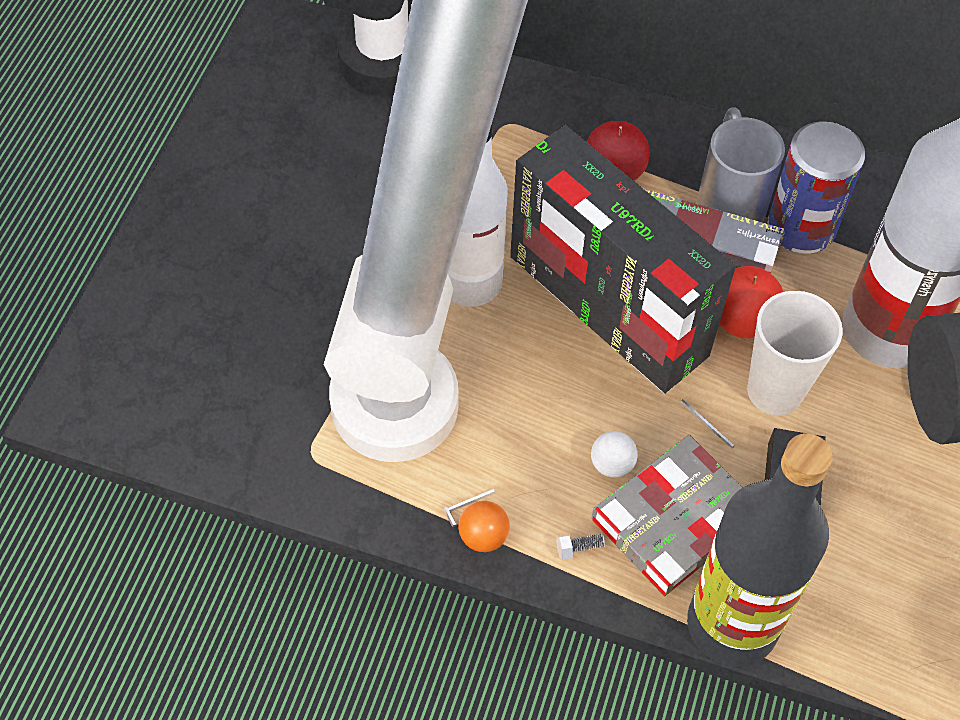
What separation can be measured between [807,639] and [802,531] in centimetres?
22.9

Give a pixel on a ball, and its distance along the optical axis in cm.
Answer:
(614, 454), 126.0 cm

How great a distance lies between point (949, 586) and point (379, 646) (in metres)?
0.857

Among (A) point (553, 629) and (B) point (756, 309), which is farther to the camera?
(A) point (553, 629)

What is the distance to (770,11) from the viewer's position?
1.622 meters

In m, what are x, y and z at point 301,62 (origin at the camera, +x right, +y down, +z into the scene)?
(-0.183, -0.305, 1.528)

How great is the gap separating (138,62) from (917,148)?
154.6cm

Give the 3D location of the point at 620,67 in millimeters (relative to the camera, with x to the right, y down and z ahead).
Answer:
(167, -347, 1771)

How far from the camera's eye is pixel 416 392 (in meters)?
1.194

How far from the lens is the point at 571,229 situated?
4.202 ft

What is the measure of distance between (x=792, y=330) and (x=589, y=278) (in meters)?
0.182

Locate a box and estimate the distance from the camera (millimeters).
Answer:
[618,258], 1248 millimeters

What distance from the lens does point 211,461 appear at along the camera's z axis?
1.293 metres

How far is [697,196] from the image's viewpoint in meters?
1.448

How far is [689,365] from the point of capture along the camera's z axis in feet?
4.355

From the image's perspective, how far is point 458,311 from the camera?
4.512ft

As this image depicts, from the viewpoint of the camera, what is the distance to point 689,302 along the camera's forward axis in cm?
120.9

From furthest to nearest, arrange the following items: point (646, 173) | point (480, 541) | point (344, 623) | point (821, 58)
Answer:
1. point (344, 623)
2. point (821, 58)
3. point (646, 173)
4. point (480, 541)

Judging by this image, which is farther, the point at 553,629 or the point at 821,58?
the point at 553,629
